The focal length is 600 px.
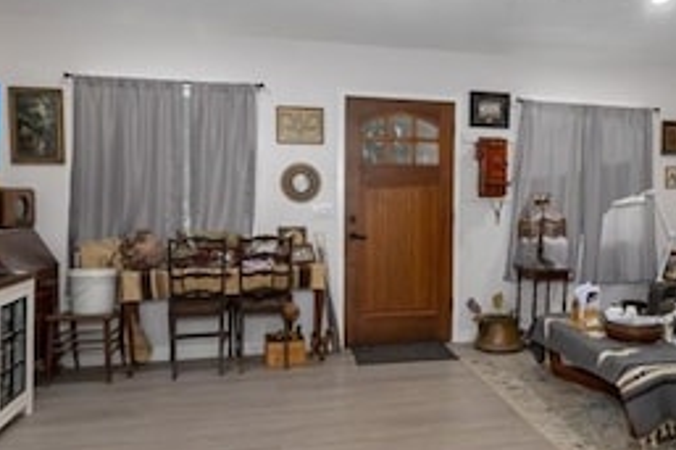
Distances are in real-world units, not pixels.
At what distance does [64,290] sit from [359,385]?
2.24 meters

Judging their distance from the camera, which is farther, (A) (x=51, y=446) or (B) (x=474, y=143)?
(B) (x=474, y=143)

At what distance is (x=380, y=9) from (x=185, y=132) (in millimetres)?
1719

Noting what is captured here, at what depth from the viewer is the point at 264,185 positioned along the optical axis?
4.87 m

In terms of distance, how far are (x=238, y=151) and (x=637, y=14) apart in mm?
3238

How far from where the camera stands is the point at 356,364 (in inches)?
178

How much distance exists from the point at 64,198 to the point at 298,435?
8.59 ft

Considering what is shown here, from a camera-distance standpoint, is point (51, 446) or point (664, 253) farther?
point (664, 253)

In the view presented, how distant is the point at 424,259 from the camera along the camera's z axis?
5070 mm

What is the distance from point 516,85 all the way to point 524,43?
39 centimetres

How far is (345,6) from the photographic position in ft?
14.0

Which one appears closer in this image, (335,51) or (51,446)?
(51,446)

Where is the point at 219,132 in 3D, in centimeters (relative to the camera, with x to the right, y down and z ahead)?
(-82, -71, 474)

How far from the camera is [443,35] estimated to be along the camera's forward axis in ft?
15.3

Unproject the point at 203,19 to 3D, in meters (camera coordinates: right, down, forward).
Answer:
(-0.91, -1.52, 4.59)

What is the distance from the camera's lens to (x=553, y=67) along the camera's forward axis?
5.03m

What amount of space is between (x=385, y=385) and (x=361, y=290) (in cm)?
116

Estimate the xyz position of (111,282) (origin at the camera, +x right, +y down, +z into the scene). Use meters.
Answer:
(-1.44, 0.38, 4.39)

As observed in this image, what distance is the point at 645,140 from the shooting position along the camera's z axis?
5.08 meters

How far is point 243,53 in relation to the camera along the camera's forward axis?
15.7 feet

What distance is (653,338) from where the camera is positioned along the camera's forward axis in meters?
3.04
